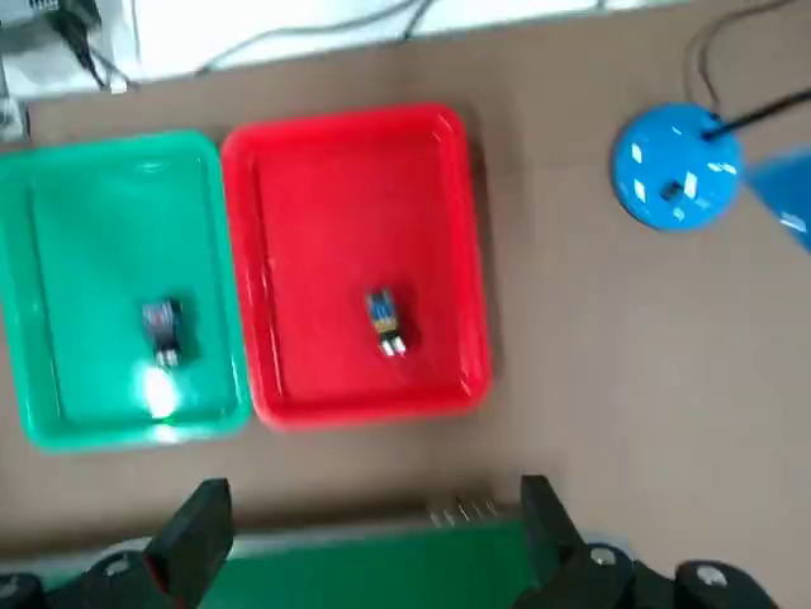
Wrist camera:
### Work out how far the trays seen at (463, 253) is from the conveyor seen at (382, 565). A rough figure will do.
Close to 13 inches.

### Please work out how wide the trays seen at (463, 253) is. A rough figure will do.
Just about 10 inches.

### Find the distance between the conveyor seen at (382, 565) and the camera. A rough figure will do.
20 inches, roughly.

